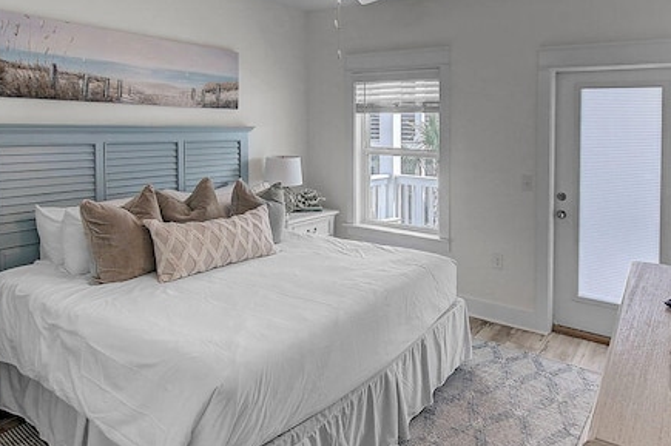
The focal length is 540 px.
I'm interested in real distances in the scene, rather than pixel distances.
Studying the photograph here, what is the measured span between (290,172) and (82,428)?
255 cm

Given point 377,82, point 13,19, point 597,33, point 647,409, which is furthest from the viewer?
point 377,82

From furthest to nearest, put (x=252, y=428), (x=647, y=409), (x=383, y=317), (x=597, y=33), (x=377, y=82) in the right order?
(x=377, y=82) → (x=597, y=33) → (x=383, y=317) → (x=252, y=428) → (x=647, y=409)

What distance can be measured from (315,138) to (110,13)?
2117mm

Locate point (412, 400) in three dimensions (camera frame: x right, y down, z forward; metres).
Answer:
(0.39, 0.90, 2.75)

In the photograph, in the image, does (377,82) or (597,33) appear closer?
(597,33)

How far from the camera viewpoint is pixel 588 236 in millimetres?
3813

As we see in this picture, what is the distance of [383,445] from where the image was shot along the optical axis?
2470 mm

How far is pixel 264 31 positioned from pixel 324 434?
3471 millimetres

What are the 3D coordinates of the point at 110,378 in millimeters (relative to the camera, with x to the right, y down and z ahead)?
(-839, 581, 2057)

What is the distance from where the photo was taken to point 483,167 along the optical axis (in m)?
4.14

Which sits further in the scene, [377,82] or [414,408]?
[377,82]

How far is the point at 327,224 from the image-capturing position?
4.93 metres

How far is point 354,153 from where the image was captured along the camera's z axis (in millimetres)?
4849

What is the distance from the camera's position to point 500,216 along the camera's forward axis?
4.10 meters

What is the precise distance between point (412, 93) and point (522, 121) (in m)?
0.99

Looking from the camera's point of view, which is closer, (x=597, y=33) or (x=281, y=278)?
(x=281, y=278)

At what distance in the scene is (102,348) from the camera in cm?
211

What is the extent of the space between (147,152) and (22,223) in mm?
899

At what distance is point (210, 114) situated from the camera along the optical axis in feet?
13.6

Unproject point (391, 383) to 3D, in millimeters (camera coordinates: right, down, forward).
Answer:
(258, 739, 2506)

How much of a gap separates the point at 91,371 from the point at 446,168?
3043 mm

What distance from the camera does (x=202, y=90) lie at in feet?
13.2
